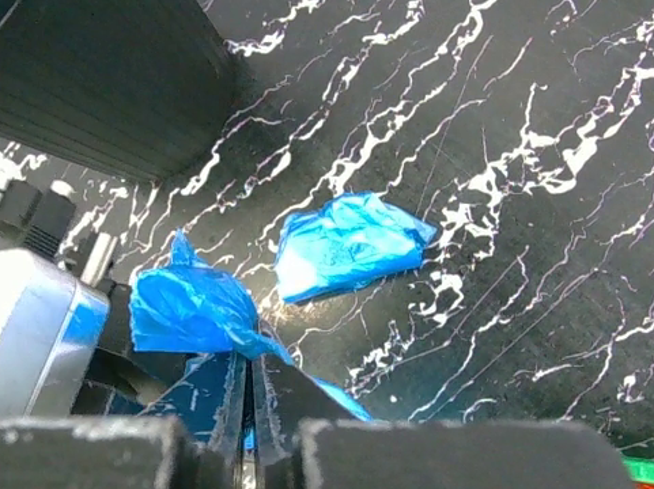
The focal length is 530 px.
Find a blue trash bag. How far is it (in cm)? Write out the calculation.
Position in the image: (337, 247)
Endpoints: (276, 270), (414, 218)
Apparent size = sqrt((414 - 276)^2 + (270 - 218)^2) = 147 px
True size: about 11.9 cm
Distance from the camera = focal length * true size / apparent size = 530 * 11.9 / 147 = 42.9 cm
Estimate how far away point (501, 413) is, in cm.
39.3
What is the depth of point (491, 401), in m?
0.397
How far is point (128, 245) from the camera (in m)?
0.544
